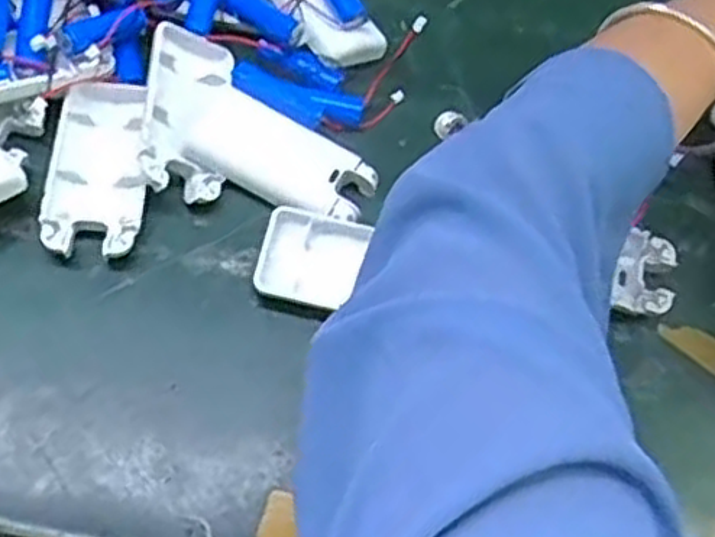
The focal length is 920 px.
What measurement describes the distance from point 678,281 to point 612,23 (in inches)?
6.19

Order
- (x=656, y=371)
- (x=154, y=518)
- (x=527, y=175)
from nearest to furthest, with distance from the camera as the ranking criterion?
(x=527, y=175) < (x=154, y=518) < (x=656, y=371)

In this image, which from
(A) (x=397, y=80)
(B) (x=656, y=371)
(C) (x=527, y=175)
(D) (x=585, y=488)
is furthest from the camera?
(A) (x=397, y=80)

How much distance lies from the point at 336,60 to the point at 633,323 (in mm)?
200

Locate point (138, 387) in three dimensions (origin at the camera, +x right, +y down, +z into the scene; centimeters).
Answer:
(-9.7, 5.2, 41.4)

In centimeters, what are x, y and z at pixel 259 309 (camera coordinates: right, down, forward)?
(-4.5, 1.8, 42.7)

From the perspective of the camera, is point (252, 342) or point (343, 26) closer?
point (252, 342)

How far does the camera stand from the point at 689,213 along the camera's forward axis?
480 mm

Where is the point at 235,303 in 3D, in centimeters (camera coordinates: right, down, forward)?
(-5.7, 1.6, 42.9)

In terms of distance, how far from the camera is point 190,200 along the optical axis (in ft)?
1.464

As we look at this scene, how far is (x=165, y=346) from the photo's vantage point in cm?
42.2

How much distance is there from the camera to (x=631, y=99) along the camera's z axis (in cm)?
29.6

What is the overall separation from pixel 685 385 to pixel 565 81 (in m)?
0.208

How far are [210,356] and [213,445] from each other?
0.132 ft

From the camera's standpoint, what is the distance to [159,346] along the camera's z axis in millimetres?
422

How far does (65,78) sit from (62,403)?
154 mm

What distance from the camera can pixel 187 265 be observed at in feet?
1.439

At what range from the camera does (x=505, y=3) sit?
53.2 centimetres

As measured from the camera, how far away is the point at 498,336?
0.718 ft

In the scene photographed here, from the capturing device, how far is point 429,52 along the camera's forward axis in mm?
508

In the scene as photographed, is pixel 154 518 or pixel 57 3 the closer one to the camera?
pixel 154 518

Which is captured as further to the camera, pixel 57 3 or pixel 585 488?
pixel 57 3

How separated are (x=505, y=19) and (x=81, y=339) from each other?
0.298 metres
